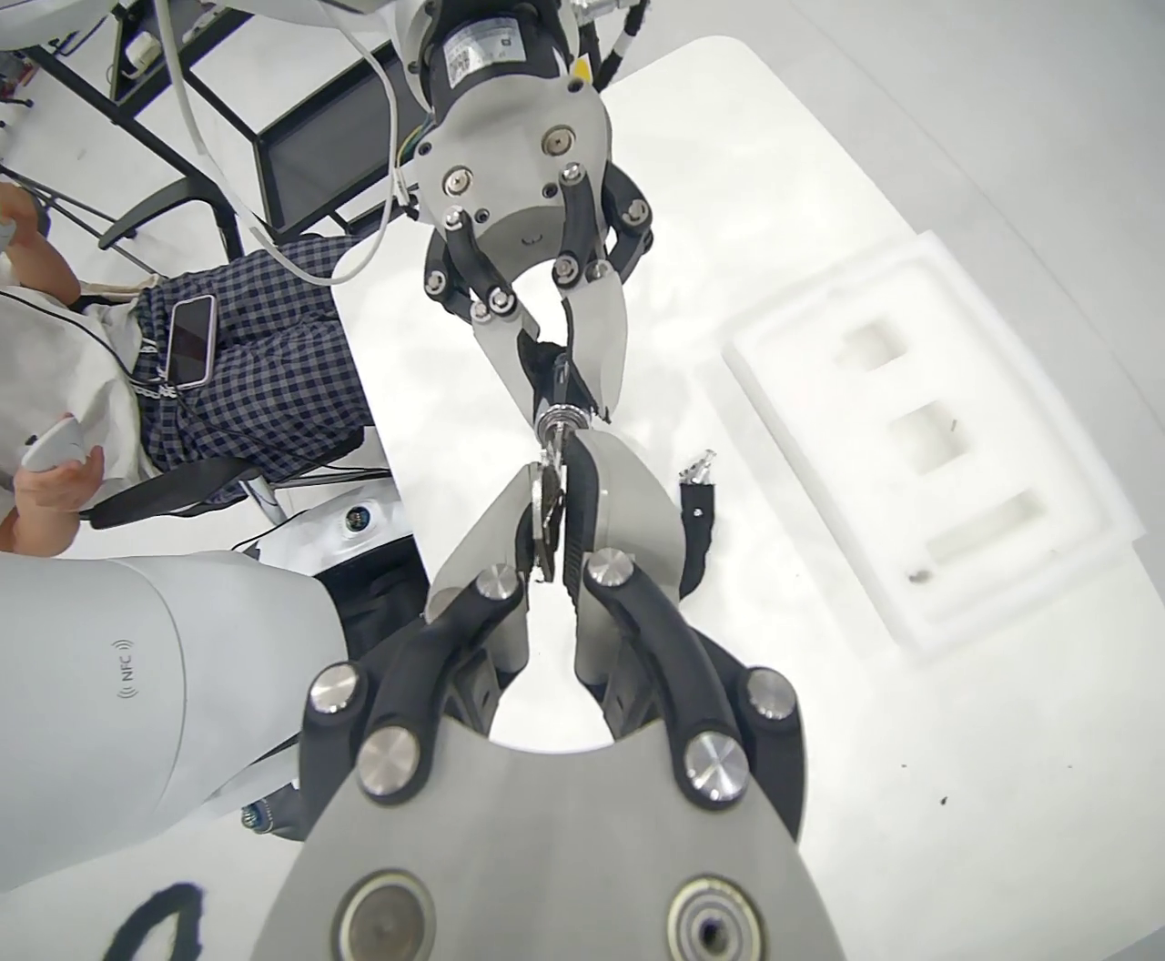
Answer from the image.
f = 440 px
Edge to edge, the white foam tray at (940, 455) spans 22cm.
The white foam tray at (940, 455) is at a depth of 35cm.
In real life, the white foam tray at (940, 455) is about 32cm long.
